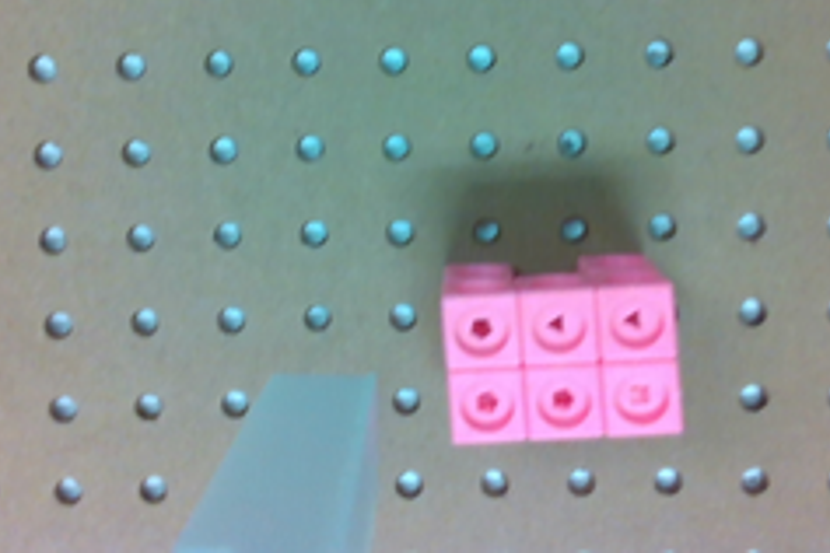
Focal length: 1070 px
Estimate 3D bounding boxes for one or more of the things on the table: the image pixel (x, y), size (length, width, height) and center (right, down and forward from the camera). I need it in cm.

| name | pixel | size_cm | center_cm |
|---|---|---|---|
| pink toy block | [635, 299] | [2.2, 2.0, 4.0] | [5.7, 0.6, 29.6] |
| pink toy block | [478, 302] | [2.1, 2.0, 4.0] | [1.8, 0.8, 29.8] |

